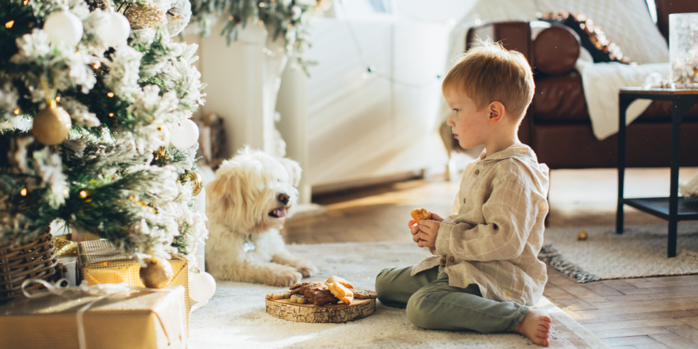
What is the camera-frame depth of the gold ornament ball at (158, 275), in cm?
120.5
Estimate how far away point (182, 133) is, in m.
1.420
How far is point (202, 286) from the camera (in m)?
1.448
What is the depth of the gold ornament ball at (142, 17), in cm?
130.3
